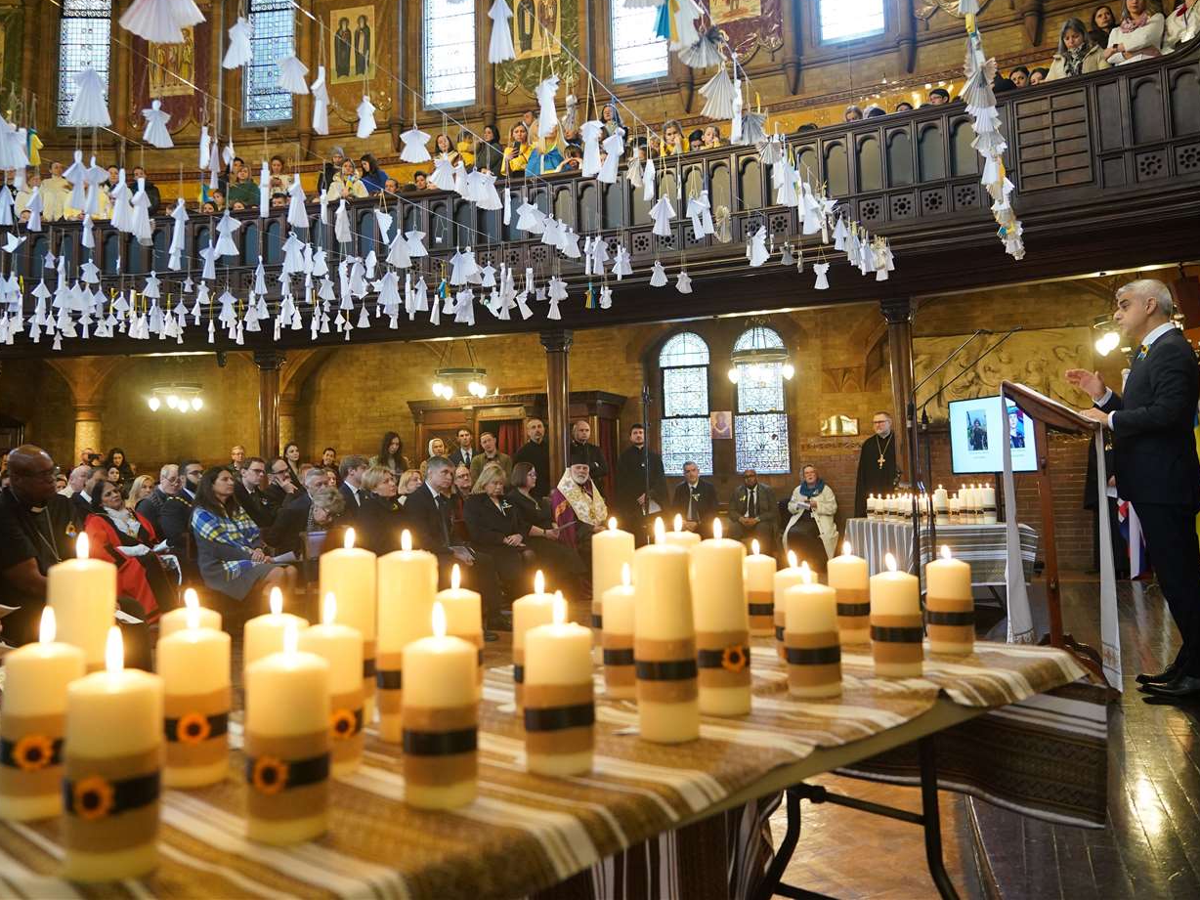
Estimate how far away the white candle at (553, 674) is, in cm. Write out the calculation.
Endpoints: (558, 594), (557, 776)
Actual span ~ 23.0 cm
Span in pixels = sqrt((558 - 557)**2 + (776 - 594)**2) = 182 px
Focal length ~ 1070 px
Depth = focal length * actual span / span in pixels = 1070 * 23.0 / 182 = 135.2 cm
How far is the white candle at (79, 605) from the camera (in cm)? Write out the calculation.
Endpoints: (82, 553), (91, 671)
Actual span ~ 16.6 cm
Span in pixels = sqrt((91 - 82)**2 + (671 - 553)**2) = 118 px
Depth = focal length * actual span / span in pixels = 1070 * 16.6 / 118 = 150.5 cm
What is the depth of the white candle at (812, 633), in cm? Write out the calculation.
Endpoints: (807, 581), (816, 698)
Actual span ~ 18.9 cm
Span in pixels = sqrt((816 - 807)**2 + (698 - 581)**2) = 117 px
Depth = focal length * actual span / span in pixels = 1070 * 18.9 / 117 = 172.8 cm
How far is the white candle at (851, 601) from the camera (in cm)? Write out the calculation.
Endpoints: (846, 541), (852, 648)
Actual span ~ 20.3 cm
Span in pixels = sqrt((852 - 846)**2 + (648 - 541)**2) = 107 px
Depth = focal length * actual span / span in pixels = 1070 * 20.3 / 107 = 203.0 cm
